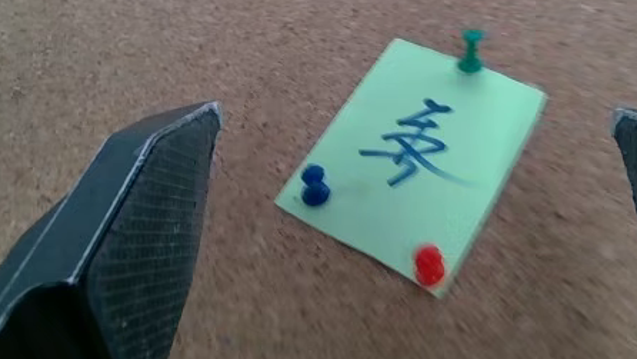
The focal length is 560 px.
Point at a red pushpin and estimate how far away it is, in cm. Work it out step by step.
Pixel: (430, 263)
Edge pixels: (429, 245), (429, 286)
Apparent size = 286 − 245 = 41 px
Actual size ≈ 1.0 cm
Depth = focal length × actual size / apparent size = 560 × 1.0 / 41 = 13.7 cm
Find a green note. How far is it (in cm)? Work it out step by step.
Pixel: (386, 209)
Edge pixels: (340, 110), (496, 197)
Apparent size = √((496 − 340)² + (197 − 110)²) = 179 px
Actual size ≈ 5.3 cm
Depth = focal length × actual size / apparent size = 560 × 5.3 / 179 = 16.6 cm
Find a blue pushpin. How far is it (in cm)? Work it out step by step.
Pixel: (316, 192)
Edge pixels: (315, 165), (315, 206)
Apparent size = 206 − 165 = 41 px
Actual size ≈ 1.2 cm
Depth = focal length × actual size / apparent size = 560 × 1.2 / 41 = 16.4 cm
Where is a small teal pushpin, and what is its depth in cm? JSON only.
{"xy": [469, 63], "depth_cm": 18.0}
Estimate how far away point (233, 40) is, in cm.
19.8
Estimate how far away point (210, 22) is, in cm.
20.4
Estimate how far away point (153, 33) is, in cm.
20.2
